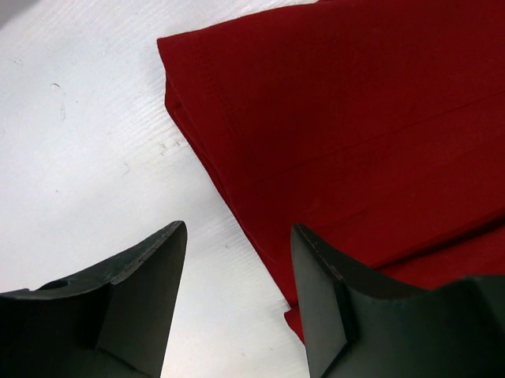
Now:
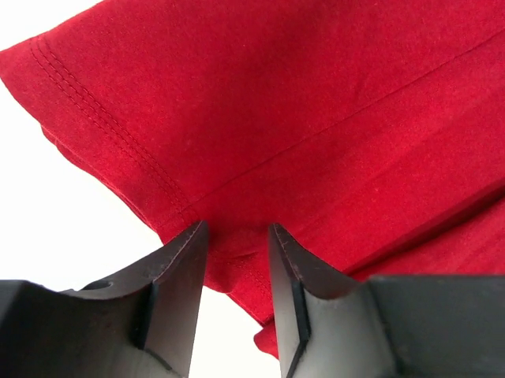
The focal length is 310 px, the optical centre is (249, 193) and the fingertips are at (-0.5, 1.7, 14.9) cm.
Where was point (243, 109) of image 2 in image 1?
[323, 109]
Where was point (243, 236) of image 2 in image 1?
[300, 214]
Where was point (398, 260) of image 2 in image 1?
[421, 260]
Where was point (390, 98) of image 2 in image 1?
[438, 117]
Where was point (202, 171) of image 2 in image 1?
[280, 154]
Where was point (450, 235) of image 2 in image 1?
[468, 244]
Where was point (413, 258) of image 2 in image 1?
[434, 260]
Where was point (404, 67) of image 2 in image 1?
[450, 97]
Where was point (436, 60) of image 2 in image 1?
[475, 95]
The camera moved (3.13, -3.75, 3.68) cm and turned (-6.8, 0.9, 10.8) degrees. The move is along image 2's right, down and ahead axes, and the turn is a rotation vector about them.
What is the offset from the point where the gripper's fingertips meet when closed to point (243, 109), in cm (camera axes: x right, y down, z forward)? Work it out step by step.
In image 1: (323, 109)
Lens distortion: small
Without the rotation = (323, 109) rotated by (6.8, -0.9, -10.8) degrees = (300, 56)
Disparity in x = 300 - 243 = 57 px
Pixels from centre = 300 - 249 = 51 px
Depth = (focal length × move right - pixels from centre × move ahead) / disparity = (310 × 3.13 - 51 × 3.68) / 57 = (970.3 - 187.68) / 57 = 782.62 / 57 = 13.7 cm
Right of the camera = (x - centre x) × depth / focal length = (243 - 249) × 13.7 / 310 = -0.3 cm
Down from the camera = (y - centre y) × depth / focal length = (109 - 193) × 13.7 / 310 = -3.7 cm
From the fingertips = (right, down, depth) - fingertips = (-0.3, -3.7, 13.7) - (-0.5, 1.7, 14.9) = (0.2, -5.4, -1.2) cm
Would closing now pinch that exact spot? no
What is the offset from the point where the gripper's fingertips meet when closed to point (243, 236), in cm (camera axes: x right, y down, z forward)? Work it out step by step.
In image 1: (300, 214)
Lens distortion: small
Without the rotation = (300, 214) rotated by (6.8, -0.9, -10.8) degrees = (295, 168)
Disparity in y = 168 - 236 = -68 px
Pixels from centre = 168 - 193 = -25 px
Depth = (focal length × move down - pixels from centre × move ahead) / disparity = (310 × (-3.75) - (-25) × 3.68) / (-68) = (-1162.5 - (-92)) / (-68) = -1070.5 / (-68) = 15.7 cm
Right of the camera = (x - centre x) × depth / focal length = (243 - 249) × 15.7 / 310 = -0.3 cm
Down from the camera = (y - centre y) × depth / focal length = (236 - 193) × 15.7 / 310 = 2.2 cm
From the fingertips = (right, down, depth) - fingertips = (-0.3, 2.2, 15.7) - (-0.5, 1.7, 14.9) = (0.2, 0.5, 0.8) cm
Would closing now pinch that exact spot? yes
